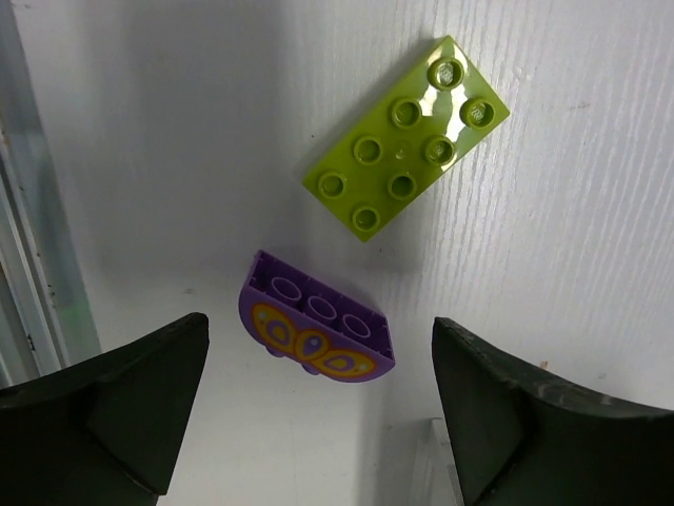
Compared with the purple lego near (300, 318), is the lime green lego near (440, 110) further right or left in the photo?
A: left
B: right
B: right

Which direction on screen, down or up, brings the lime green lego near (440, 110) to the purple lego near (300, 318)?
A: down
B: up
A: down

